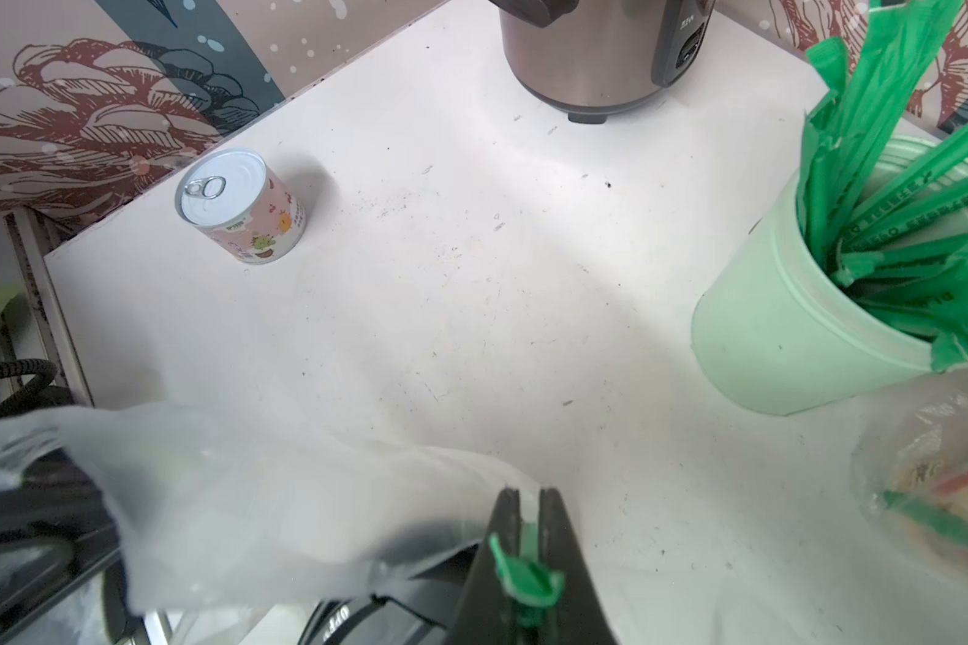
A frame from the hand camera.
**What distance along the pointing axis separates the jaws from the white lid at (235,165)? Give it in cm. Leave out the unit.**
28.6

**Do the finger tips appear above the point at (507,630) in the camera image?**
yes

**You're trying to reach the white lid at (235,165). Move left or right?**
left

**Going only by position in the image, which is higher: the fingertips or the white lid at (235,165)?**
the white lid at (235,165)

